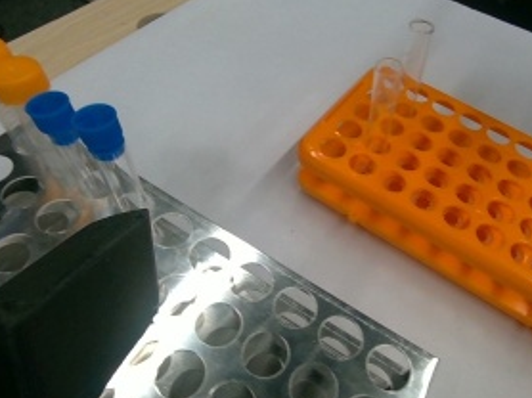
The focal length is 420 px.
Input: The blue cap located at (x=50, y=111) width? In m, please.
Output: 0.016 m.
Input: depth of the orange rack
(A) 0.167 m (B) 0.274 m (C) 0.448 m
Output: B
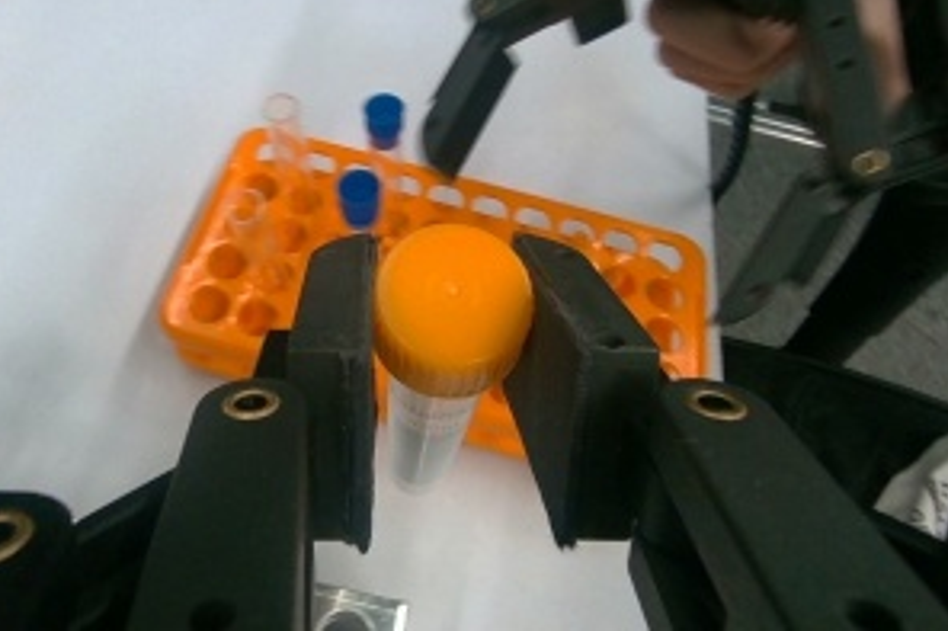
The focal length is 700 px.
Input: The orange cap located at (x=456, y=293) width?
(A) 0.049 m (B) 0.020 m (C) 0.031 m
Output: B
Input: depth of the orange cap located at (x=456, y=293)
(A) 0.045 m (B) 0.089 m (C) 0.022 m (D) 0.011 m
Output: B
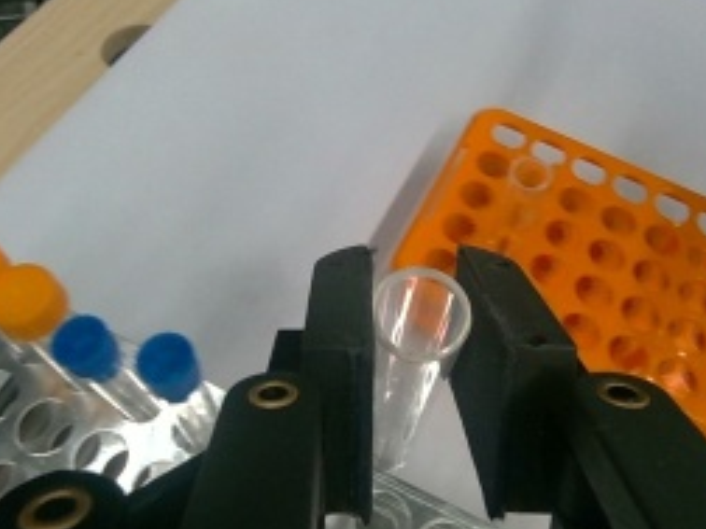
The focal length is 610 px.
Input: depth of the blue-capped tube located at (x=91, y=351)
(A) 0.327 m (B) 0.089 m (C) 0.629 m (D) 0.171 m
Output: D
